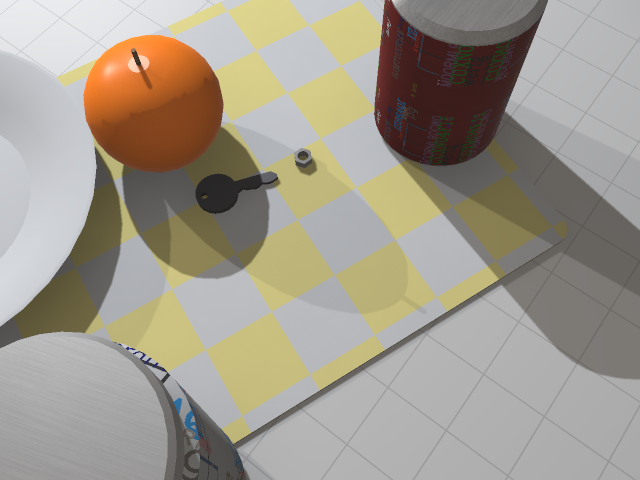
Prompt: camera to the nut at [300, 154] longer than camera to the spot at [471, 61]?
A: Yes B: No
Response: A

Prompt: Estimate the camera's range to the key at [227, 190].
A: 8 centimeters B: 38 centimeters C: 18 centimeters D: 4 centimeters
Response: B

Prompt: What depth would a depth sensor at the camera report for the spot at [29, 282]?
A: 34 centimeters B: 17 centimeters C: 138 centimeters D: 68 centimeters
Response: A

Prompt: How far is the nut at [300, 154] from the key at [227, 190]?
A: 1 centimeter B: 2 centimeters C: 10 centimeters D: 5 centimeters
Response: D

Prompt: checking depth order, the spot at [317, 124] or the spot at [404, 345] nearer the camera?
A: the spot at [317, 124] B: the spot at [404, 345]
Response: B

Prompt: Would you say the spot at [115, 81] or the spot at [499, 163] is farther from the camera?
A: the spot at [115, 81] B: the spot at [499, 163]
Response: B

Prompt: If I'm looking through this camera, how far away is the spot at [380, 95]?
A: 20 centimeters B: 37 centimeters C: 11 centimeters
Response: B

